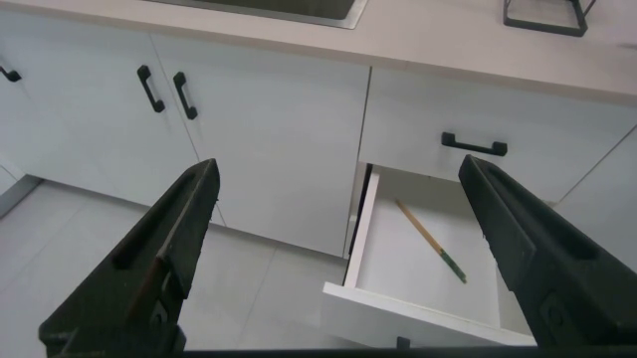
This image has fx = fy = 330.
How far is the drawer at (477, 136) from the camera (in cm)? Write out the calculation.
True size ≈ 37.9 cm
Edge pixels: (365, 118), (602, 156)
Apparent size = √((602 - 365)² + (156 - 118)²) = 240 px
Depth = focal length · true size / apparent size = 330 · 37.9 / 240 = 52.1 cm
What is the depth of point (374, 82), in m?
0.52
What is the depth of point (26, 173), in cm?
122.2
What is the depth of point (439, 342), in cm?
50.5
